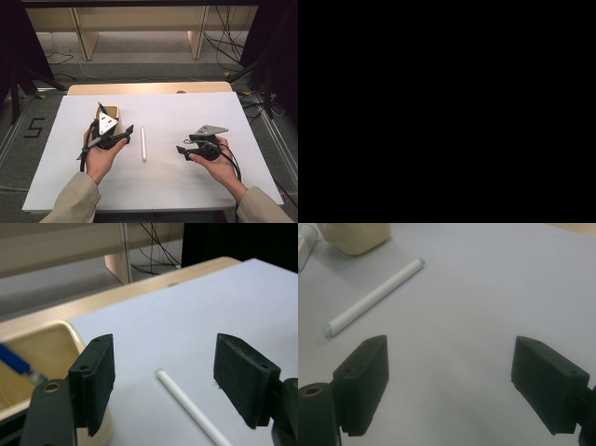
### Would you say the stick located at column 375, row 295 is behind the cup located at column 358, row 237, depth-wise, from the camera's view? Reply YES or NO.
NO.

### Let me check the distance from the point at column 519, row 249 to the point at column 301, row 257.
30.0 centimeters.

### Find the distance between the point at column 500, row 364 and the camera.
17.7 centimeters.

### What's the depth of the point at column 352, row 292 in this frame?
23.5 centimeters.

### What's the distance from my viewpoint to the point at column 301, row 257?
26.5 centimeters.

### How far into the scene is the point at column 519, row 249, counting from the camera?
28.0 centimeters.

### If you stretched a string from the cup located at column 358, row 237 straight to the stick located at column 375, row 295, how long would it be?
10.2 centimeters.

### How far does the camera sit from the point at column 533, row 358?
8.4 centimeters.

